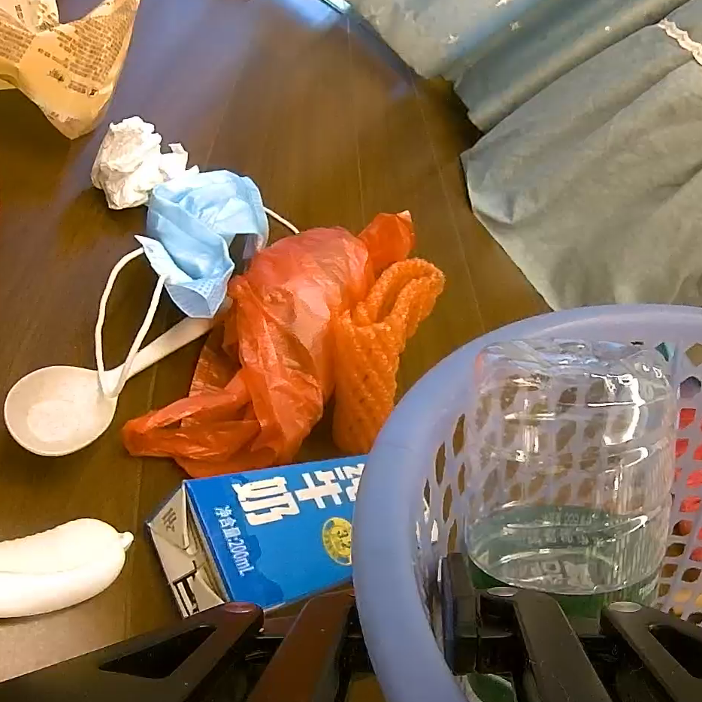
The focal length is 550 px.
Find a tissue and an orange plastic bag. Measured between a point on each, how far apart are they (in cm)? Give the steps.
Tissue: pixel (129, 161), depth ≈ 20.8 cm
Orange plastic bag: pixel (250, 412), depth ≈ 21.2 cm
Gap in the image plane ≈ 13.4 cm
Depth gap = 21.2 − 20.8 = 0.4 cm
Straight-line distance = √(gap in the image plane² + depth gap²) = √(13.4² + 0.4²) = 13.4 cm
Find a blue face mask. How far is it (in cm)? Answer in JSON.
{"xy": [196, 212], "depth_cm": 22.4}
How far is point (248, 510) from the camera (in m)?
0.17
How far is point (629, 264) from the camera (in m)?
0.67
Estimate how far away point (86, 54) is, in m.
0.18
